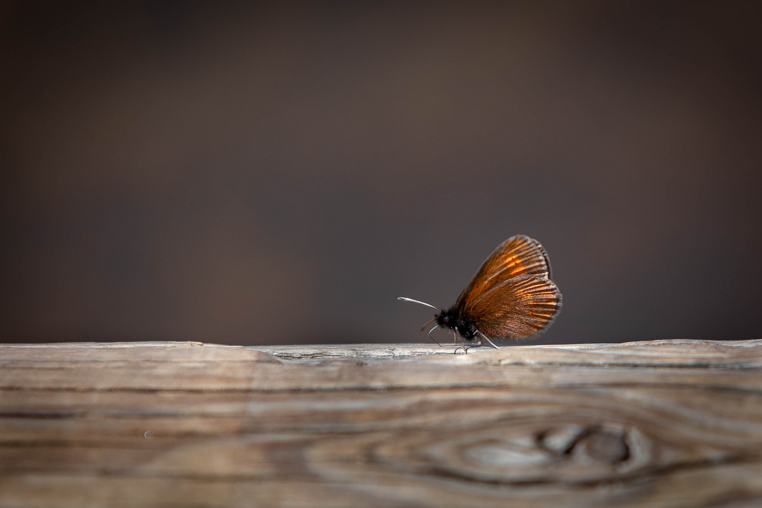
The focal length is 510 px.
What's the depth of the butterfly at x=503, y=296 in this frame?
Answer:
8.5 cm
